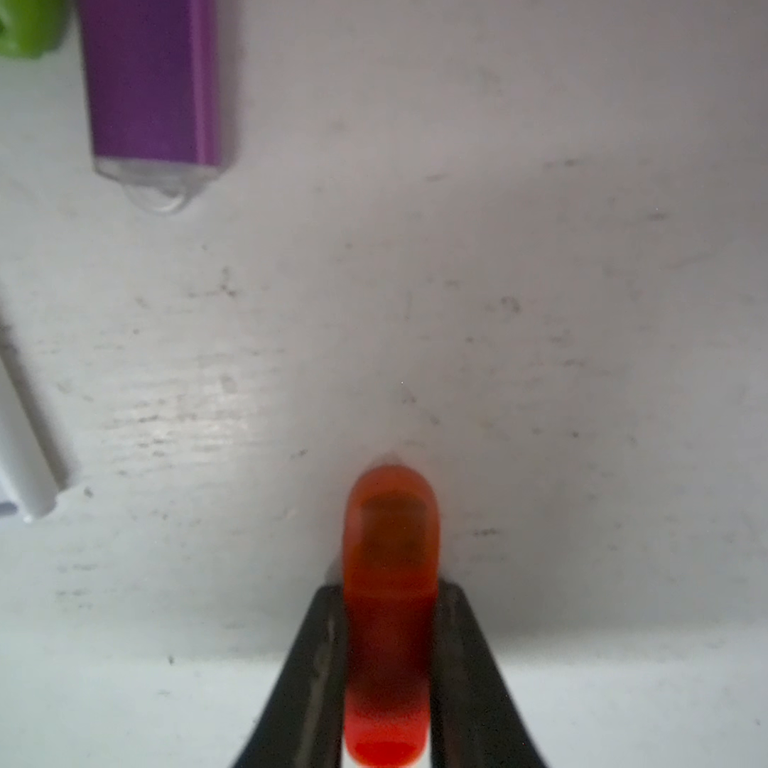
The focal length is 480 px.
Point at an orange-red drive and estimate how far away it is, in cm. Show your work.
Location: (391, 541)
Endpoints: (347, 616), (433, 616)
Size in pixels = 433 - 347 = 86 px
Real size ≈ 1.5 cm
Distance from the camera = focal length × real size / size in pixels = 480 × 1.5 / 86 = 8.4 cm
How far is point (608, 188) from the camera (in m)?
0.071
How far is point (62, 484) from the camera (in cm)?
8.8
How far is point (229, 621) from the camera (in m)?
0.098
